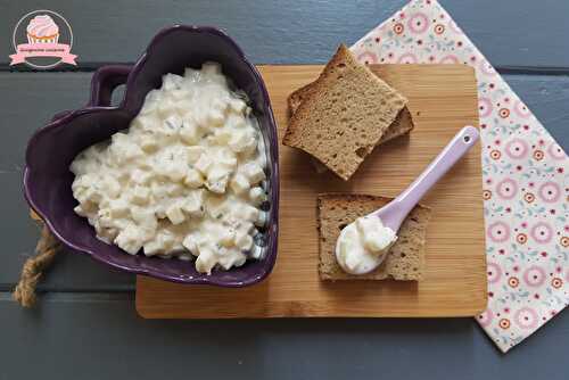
Operator: Find the depth of the white ceramic spoon. Answer in centimeters.
Robot: 57.0 cm
Operator: Report the depth value at the wooden cutting board. Answer in centimeters.
Robot: 58.5 cm
Operator: For my depth test, please say which of the point at (x=79, y=267) and the purple heart-shaped dish is the farther object.
Robot: the point at (x=79, y=267)
Operator: How far back from the lens is the slice of rye bread @ (x=344, y=115) (centimeters)?
Robot: 58.2 cm
Operator: am i right that the rope twine is further from camera than the white sauce @ (x=179, y=174)
Reply YES or NO.
Robot: YES
Operator: how far away is the point at (x=183, y=72) from the camera in this shot
Answer in centimeters.
Robot: 55.0 cm
Operator: Let me know whether the point at (x=404, y=137) is farther from the camera than 30 cm. Reply YES or NO.
Robot: YES
Operator: From this vantage point, how far off is the point at (x=151, y=224) (centimeters)?
Robot: 51.4 cm
